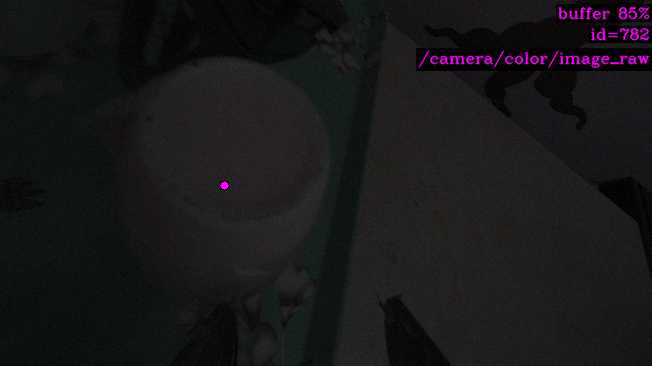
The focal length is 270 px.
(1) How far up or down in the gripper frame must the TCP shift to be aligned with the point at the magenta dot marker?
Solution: Looks like 0.052 meters up.
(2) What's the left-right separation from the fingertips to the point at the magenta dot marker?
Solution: It comes to 0.020 meters left.
